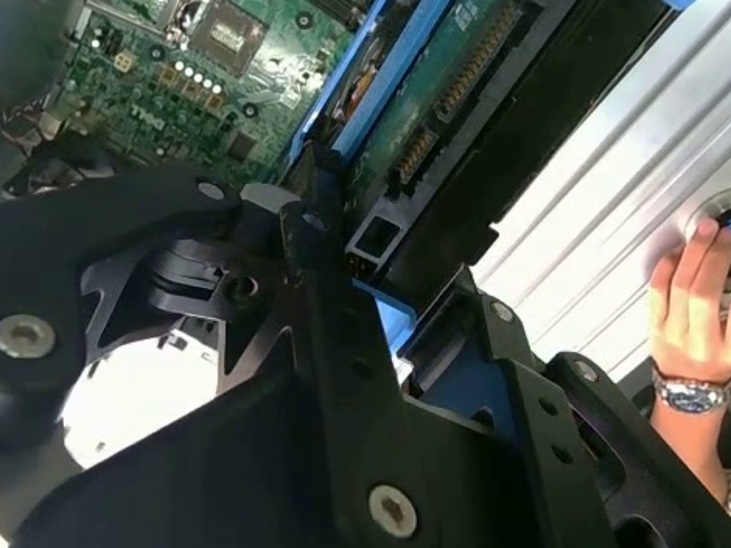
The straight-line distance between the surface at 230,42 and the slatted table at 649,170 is 32.6 centimeters.
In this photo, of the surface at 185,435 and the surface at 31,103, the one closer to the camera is the surface at 185,435.
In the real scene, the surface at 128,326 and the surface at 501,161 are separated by 7.6 centimeters, point to point.
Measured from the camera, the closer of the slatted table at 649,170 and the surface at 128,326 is the surface at 128,326.
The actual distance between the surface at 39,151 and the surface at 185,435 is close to 35.5 centimeters.
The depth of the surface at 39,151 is 36.2 centimeters.
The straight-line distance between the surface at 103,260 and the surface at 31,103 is 40.1 centimeters.
